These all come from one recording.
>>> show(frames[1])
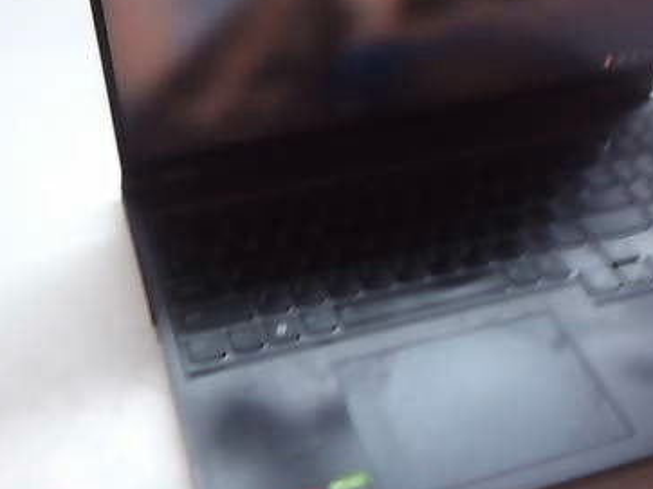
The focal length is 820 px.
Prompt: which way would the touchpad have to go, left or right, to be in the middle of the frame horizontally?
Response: left

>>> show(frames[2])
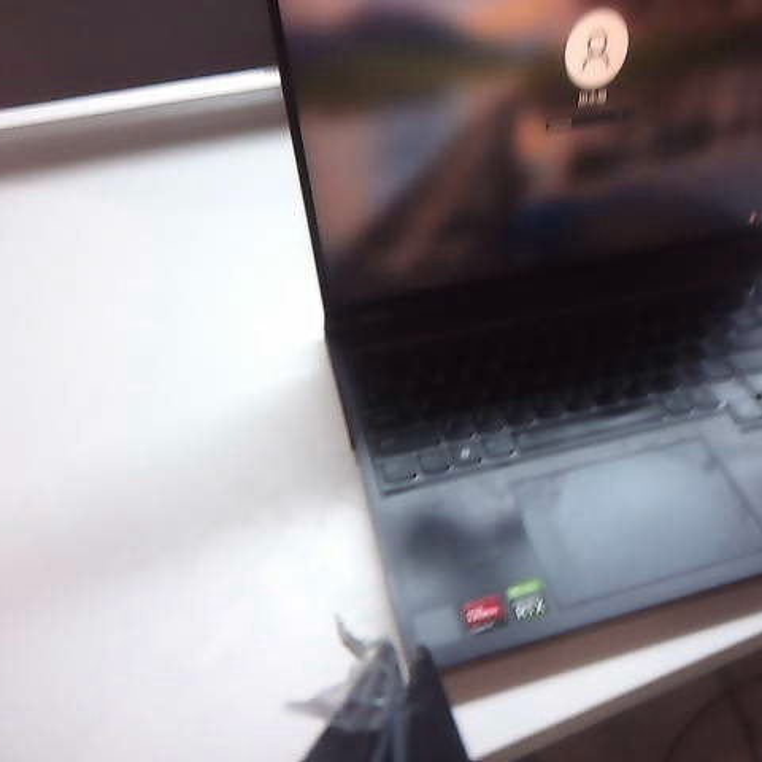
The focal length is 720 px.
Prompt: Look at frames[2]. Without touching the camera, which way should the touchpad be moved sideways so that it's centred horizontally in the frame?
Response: left

